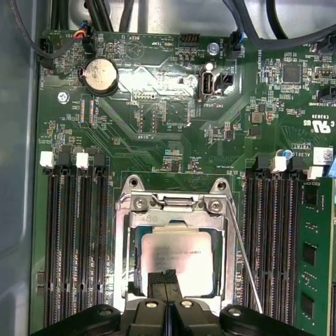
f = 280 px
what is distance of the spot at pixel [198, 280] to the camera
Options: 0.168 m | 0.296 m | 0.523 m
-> 0.168 m
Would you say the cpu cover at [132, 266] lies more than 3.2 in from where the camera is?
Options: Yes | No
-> Yes
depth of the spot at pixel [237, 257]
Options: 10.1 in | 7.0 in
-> 7.0 in
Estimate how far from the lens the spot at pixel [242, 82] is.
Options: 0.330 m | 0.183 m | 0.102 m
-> 0.183 m
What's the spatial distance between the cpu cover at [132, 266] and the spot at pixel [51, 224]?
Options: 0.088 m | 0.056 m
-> 0.056 m
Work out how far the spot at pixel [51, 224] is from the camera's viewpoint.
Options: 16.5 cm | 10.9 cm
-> 16.5 cm
